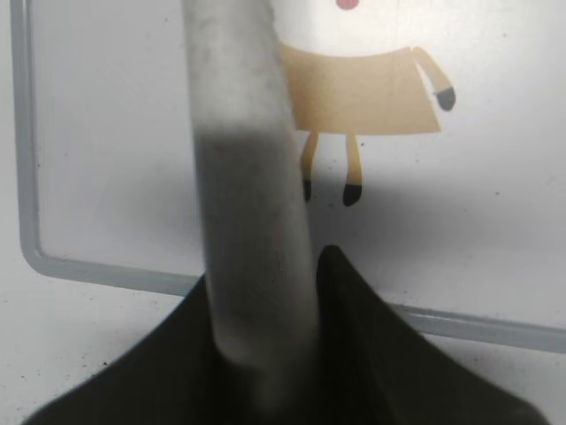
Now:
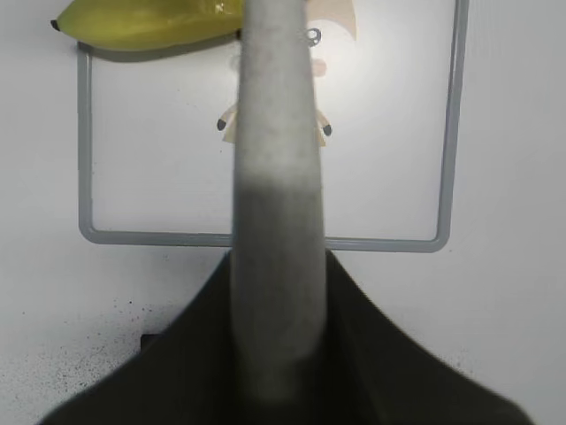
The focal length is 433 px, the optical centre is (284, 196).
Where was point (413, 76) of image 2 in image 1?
out of view
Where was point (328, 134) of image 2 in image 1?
[448, 105]
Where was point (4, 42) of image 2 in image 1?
out of view
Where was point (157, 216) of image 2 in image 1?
[133, 243]
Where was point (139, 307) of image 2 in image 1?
hidden
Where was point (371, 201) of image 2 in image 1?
[532, 251]
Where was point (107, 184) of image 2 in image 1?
[57, 186]
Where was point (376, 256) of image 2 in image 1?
[528, 353]
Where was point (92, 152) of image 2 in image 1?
[33, 132]
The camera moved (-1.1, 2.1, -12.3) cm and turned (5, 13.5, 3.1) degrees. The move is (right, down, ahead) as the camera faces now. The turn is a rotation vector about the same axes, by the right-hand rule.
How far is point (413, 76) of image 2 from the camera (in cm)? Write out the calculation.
In image 1: out of view, so can't triangulate
Estimated depth ≈ 25.1 cm
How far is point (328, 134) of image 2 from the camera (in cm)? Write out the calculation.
In image 1: (448, 105)
Lens distortion: small
With the camera's turn undone = (448, 105) rotated by (-5, -13.5, -3.1) degrees = (334, 142)
Disparity in y = 142 − 134 = 8 px, too small to triangulate
Estimated depth ≈ 25.3 cm
